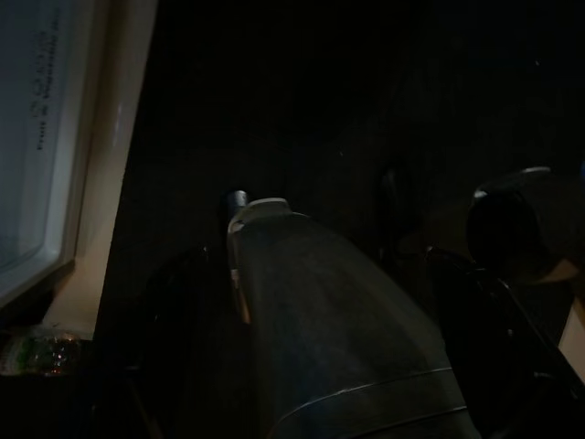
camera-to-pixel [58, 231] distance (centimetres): 50.4
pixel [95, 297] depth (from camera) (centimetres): 59.4
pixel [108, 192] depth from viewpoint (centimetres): 58.8
